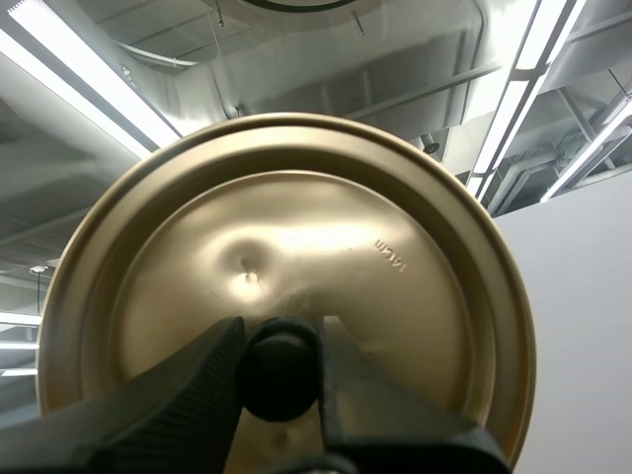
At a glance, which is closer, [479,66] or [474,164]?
[479,66]

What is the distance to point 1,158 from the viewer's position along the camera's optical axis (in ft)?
6.67

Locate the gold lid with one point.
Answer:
[286, 267]

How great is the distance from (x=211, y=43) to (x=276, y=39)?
17.37 inches

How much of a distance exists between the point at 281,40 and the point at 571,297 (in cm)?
180.3

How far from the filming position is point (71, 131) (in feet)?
6.38

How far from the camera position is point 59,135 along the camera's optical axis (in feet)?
6.41

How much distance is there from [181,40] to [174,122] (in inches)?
17.04

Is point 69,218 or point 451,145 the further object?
point 451,145

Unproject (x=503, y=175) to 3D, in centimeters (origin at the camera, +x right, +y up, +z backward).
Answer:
(220.4, 74.5, -468.3)

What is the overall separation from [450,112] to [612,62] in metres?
1.03

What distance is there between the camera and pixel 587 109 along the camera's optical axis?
150.27 inches

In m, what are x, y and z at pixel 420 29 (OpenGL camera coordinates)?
(0.466, 0.996, -1.832)

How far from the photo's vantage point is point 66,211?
2.56 m

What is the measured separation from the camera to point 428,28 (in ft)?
6.01

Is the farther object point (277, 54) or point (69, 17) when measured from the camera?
point (277, 54)

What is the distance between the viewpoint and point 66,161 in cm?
213.9

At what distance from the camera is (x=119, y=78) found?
1540mm
